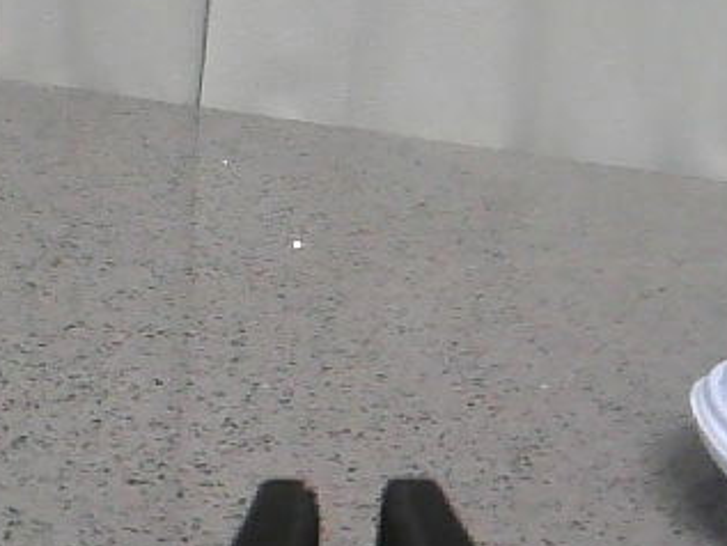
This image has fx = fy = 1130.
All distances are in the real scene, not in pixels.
Euclidean distance pixel (294, 430) to pixel (145, 248)	5.7in
Euclidean distance pixel (79, 65) to pixel (292, 26)	5.1in
Euclidean distance pixel (152, 370) to pixel (299, 430)	2.1in
pixel (301, 535) camera range	3.9in
pixel (79, 65) depth (from camera)	25.6in
pixel (299, 430) range from camera	13.0in
pixel (294, 430)/pixel (145, 248) closer to camera	pixel (294, 430)
